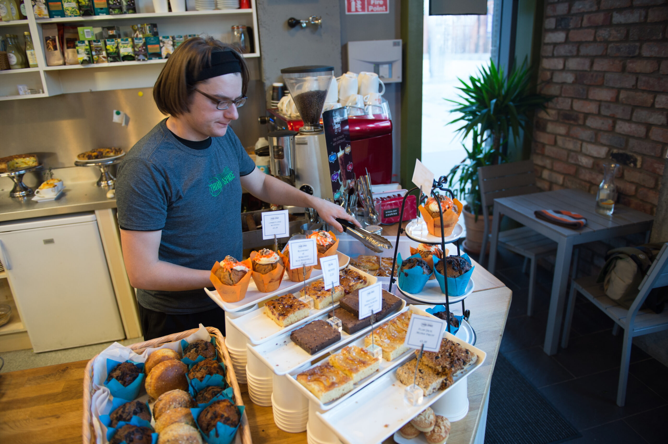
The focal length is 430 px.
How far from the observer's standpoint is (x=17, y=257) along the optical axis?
2678 millimetres

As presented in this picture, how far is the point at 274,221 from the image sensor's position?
1.31 metres

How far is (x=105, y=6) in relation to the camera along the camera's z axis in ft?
9.08

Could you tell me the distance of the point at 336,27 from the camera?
3.02m

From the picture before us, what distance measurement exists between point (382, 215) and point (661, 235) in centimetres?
168

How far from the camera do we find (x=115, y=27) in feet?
9.55

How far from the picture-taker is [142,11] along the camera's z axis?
287cm

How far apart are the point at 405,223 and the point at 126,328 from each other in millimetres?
2127

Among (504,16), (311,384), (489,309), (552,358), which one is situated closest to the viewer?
(311,384)

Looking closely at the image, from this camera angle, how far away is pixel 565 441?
209 cm

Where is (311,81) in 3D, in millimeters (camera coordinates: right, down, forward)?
(-116, -718, 2201)

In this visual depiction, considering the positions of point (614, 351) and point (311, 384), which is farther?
point (614, 351)

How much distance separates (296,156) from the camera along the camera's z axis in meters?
2.08

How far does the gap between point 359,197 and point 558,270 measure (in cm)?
136

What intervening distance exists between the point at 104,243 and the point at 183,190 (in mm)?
1668

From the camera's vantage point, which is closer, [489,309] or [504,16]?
[489,309]

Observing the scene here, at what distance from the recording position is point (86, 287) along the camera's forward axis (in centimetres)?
284

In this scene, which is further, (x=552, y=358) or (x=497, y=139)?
(x=497, y=139)

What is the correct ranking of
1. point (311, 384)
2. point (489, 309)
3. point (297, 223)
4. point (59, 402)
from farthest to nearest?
point (297, 223) → point (489, 309) → point (59, 402) → point (311, 384)

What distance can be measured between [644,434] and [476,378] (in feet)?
5.04

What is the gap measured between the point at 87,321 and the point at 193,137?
2.13 meters

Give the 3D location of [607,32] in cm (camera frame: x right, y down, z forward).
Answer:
(186, -129, 294)

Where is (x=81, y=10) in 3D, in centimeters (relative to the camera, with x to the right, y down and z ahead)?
(-161, -135, 276)
